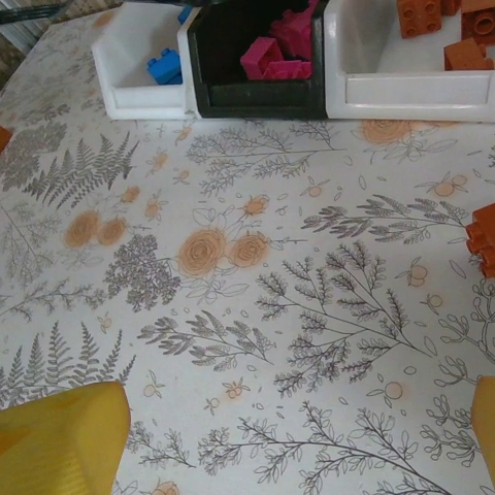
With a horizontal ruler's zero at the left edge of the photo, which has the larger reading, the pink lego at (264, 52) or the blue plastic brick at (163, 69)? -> the pink lego
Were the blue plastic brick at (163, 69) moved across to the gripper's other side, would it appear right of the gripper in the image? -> yes
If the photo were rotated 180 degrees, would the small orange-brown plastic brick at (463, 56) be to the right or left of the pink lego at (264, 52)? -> left
